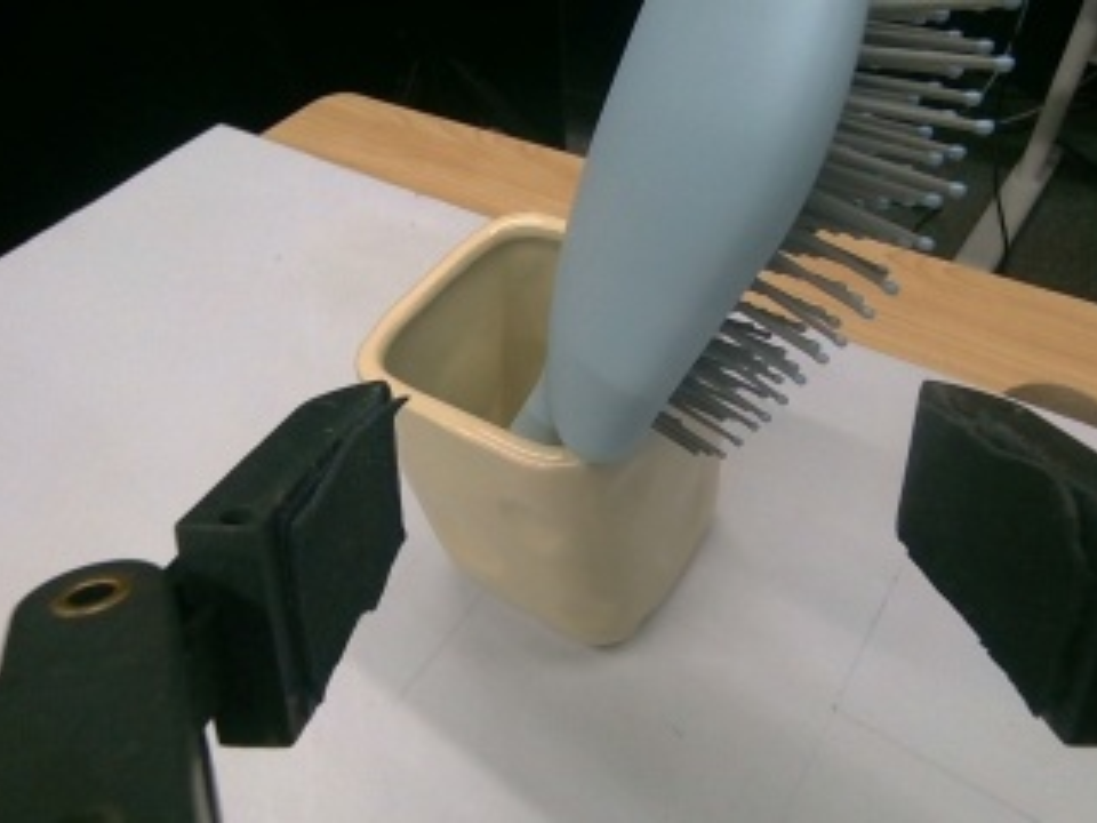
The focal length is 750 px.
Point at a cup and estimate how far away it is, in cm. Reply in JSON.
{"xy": [553, 498], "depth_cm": 17.6}
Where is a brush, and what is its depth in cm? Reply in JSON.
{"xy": [707, 207], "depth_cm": 9.5}
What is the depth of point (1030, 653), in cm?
7.7
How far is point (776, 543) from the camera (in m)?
0.267
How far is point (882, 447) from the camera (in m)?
0.290
